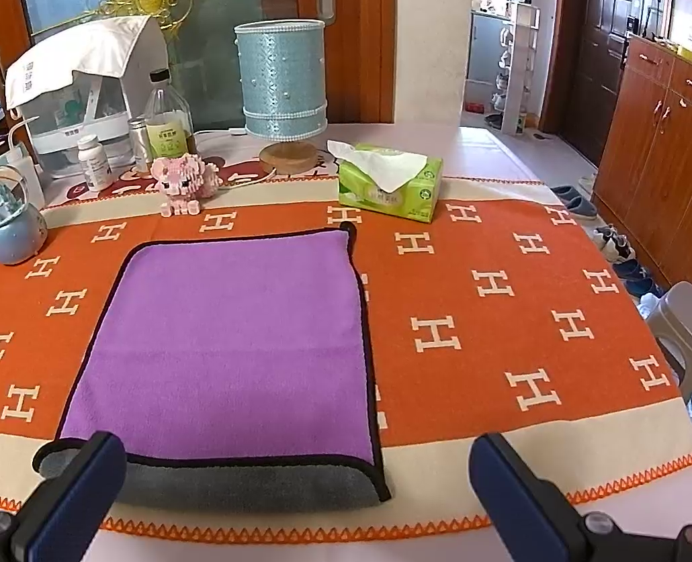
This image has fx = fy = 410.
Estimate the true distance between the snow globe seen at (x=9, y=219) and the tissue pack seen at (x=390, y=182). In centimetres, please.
Roughly 55.2 centimeters.
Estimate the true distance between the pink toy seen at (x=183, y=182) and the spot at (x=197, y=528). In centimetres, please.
Roughly 45.7 centimeters.
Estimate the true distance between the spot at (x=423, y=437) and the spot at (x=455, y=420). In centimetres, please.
Roughly 3.4 centimeters.
